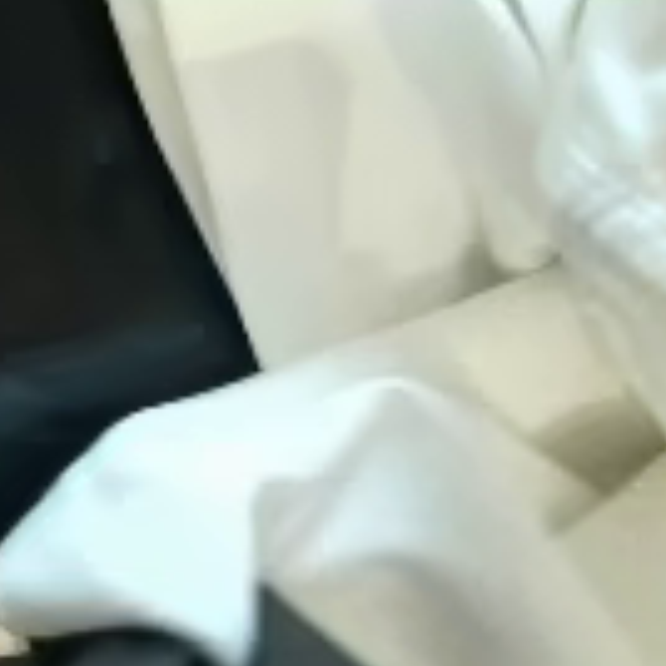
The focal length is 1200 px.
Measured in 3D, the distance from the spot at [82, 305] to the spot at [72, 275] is 0.4 centimeters.
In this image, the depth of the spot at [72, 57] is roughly 16.2 centimeters.
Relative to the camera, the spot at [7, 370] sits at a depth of 16.2 centimeters.
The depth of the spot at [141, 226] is 17.0 centimeters.
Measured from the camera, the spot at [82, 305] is 16.7 centimeters away.
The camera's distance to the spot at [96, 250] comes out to 16.7 centimeters.
